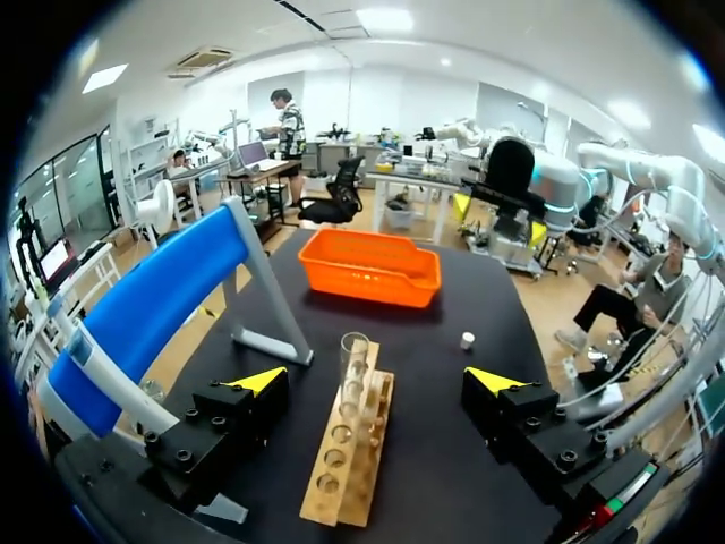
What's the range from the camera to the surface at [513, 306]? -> That's 53.4cm.
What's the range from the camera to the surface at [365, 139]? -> That's 371.1cm.
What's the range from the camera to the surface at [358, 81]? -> That's 364.1cm.
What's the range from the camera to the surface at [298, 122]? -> That's 202.2cm.
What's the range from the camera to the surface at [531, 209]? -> That's 27.8cm.
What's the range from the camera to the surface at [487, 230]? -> That's 226.9cm.
